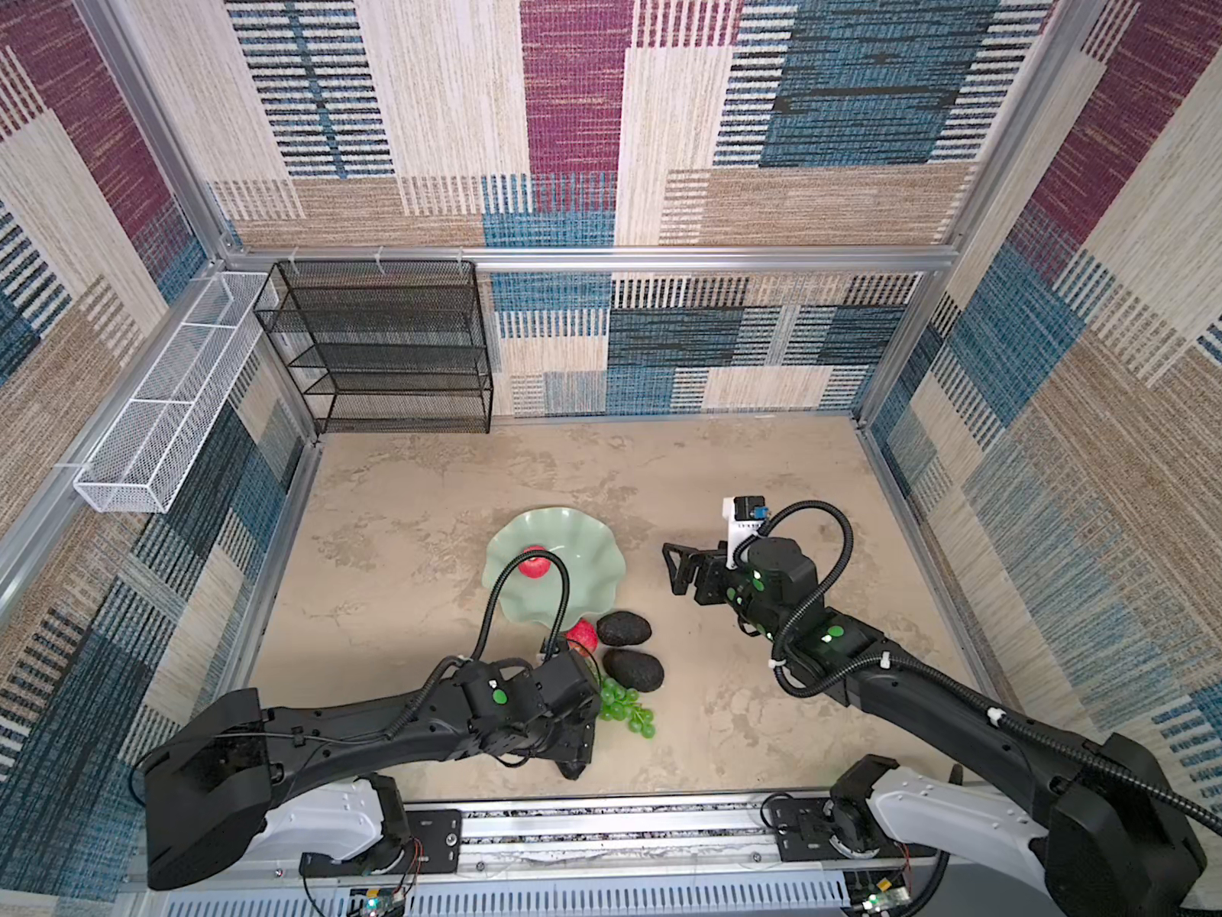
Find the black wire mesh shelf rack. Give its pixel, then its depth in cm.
(381, 345), 112.7 cm
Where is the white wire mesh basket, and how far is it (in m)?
(141, 461), 0.716 m
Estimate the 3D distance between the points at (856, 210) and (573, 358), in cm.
54.1
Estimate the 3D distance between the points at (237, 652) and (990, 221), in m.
1.405
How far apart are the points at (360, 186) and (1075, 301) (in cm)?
100.4
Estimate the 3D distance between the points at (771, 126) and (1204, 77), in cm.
44.2
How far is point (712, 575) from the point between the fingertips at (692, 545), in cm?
10.7
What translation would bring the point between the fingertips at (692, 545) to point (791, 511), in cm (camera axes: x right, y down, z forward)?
9.0, -5.7, -13.6
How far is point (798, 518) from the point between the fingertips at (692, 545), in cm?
17.4
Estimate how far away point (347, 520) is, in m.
1.088
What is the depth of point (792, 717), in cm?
84.9
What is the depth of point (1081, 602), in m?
0.756
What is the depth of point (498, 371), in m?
1.175
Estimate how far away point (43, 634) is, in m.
0.631
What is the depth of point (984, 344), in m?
0.914
